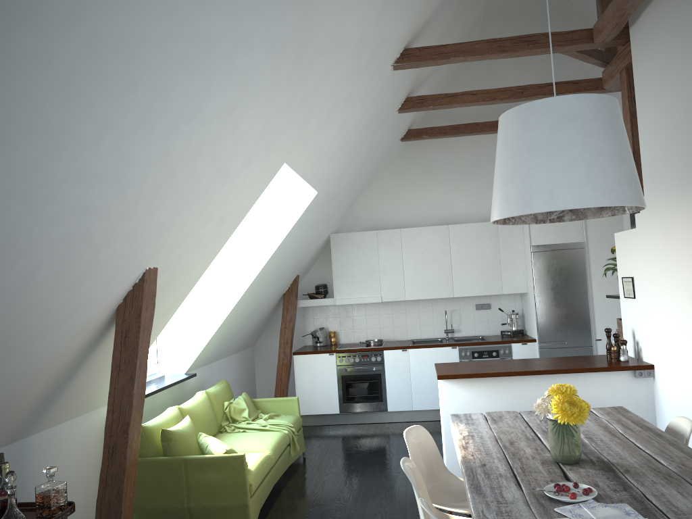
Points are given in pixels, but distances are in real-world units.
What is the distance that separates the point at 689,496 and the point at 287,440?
3.54m

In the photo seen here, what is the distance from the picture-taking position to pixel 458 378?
15.9ft

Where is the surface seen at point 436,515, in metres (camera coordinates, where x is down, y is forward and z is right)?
(1.34, 3.14, 0.48)

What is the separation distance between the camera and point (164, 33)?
2.13m

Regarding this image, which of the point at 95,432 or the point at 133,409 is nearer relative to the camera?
the point at 133,409

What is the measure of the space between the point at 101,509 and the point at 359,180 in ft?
15.2

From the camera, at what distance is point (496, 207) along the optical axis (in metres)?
2.81

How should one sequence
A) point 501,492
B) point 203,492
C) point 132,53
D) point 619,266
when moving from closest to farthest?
point 132,53 < point 501,492 < point 203,492 < point 619,266

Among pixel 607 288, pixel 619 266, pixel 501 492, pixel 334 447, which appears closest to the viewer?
pixel 501 492

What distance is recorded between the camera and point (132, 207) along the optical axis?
2.74 m

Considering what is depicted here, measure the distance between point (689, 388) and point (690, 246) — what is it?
38.7 inches

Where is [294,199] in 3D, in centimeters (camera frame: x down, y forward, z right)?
(-57, 567, -48)

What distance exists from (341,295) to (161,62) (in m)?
5.56

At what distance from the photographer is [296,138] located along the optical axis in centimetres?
410

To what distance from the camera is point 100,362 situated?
365 cm

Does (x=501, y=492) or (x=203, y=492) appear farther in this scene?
(x=203, y=492)

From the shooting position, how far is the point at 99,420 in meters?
4.18

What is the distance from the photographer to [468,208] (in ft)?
26.0

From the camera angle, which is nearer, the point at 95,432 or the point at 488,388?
the point at 95,432

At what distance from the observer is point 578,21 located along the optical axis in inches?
278

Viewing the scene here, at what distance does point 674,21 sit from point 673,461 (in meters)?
2.82

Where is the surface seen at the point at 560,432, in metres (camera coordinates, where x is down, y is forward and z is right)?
(0.81, 2.81, 1.00)

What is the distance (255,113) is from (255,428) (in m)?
3.19
